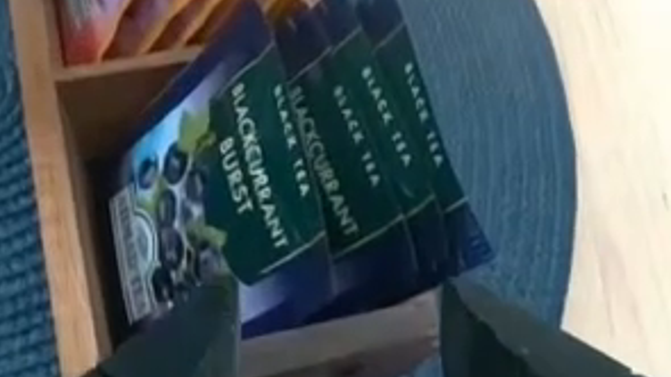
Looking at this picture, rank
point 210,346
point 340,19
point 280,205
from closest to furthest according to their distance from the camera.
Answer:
point 210,346
point 280,205
point 340,19

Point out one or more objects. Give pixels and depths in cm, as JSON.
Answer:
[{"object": "tea", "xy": [233, 64], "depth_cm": 15.9}]

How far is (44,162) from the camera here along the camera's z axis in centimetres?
16.2

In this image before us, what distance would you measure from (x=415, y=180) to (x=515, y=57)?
12.0cm

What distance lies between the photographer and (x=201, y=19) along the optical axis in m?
0.172

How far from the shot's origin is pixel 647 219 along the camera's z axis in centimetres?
23.6

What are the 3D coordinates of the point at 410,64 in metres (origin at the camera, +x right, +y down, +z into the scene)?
(0.015, -0.026, 0.154)

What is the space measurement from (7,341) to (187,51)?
0.093m

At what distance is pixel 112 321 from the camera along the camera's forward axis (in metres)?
0.171

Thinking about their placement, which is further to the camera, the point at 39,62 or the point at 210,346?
the point at 39,62

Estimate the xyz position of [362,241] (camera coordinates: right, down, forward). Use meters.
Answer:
(0.005, 0.011, 0.150)

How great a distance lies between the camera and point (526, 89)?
0.247 m

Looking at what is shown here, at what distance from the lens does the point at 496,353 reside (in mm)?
86

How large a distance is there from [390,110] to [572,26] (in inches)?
5.40

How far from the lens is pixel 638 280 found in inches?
8.91

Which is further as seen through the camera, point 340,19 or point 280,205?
point 340,19

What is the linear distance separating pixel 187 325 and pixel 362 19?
97mm

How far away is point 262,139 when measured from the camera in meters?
0.148
